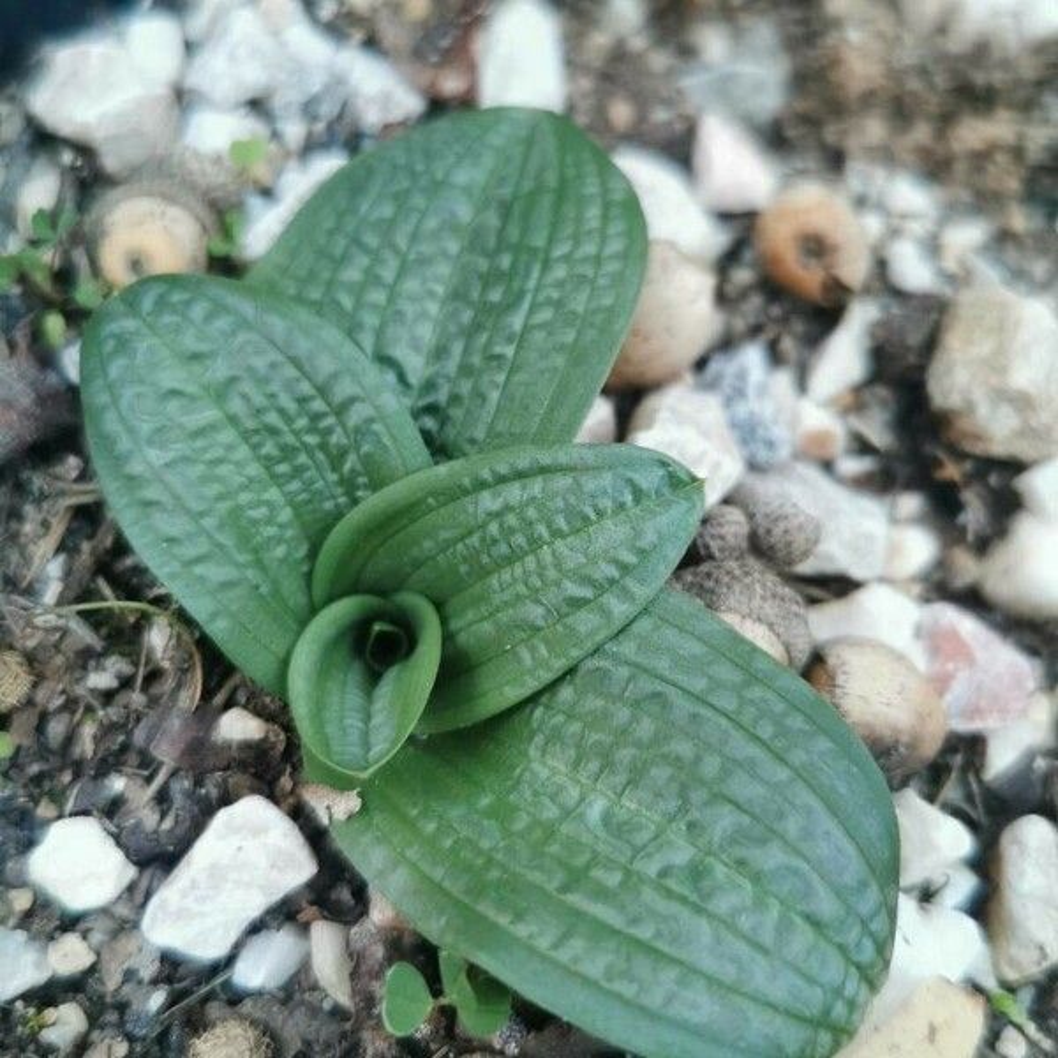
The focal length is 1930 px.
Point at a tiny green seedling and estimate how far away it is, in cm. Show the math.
Pixel: (457, 993)
Endpoints: (383, 993), (510, 1000)
Size in the image = sqrt((510 - 383)**2 + (1000 - 993)**2) = 127 px
Actual size ~ 1.4 cm
Depth = focal length * actual size / size in the image = 1930 * 1.4 / 127 = 21.3 cm
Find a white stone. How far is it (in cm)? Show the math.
Pixel: (228, 880)
Endpoints: (157, 946), (290, 820)
Size in the image = sqrt((290 - 157)**2 + (946 - 820)**2) = 183 px
Actual size ~ 2.1 cm
Depth = focal length * actual size / size in the image = 1930 * 2.1 / 183 = 22.1 cm
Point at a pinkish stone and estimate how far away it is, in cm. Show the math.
Pixel: (976, 669)
Endpoints: (924, 607), (1014, 720)
Size in the image = sqrt((1014 - 924)**2 + (720 - 607)**2) = 144 px
Actual size ~ 1.9 cm
Depth = focal length * actual size / size in the image = 1930 * 1.9 / 144 = 25.5 cm
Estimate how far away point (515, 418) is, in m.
0.226
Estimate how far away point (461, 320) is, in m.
0.232
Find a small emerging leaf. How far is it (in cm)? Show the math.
Pixel: (517, 561)
Endpoints: (316, 603), (700, 508)
Size in the image = sqrt((700 - 316)**2 + (603 - 508)**2) = 396 px
Actual size ~ 4.3 cm
Depth = focal length * actual size / size in the image = 1930 * 4.3 / 396 = 21.0 cm
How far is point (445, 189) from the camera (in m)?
0.236
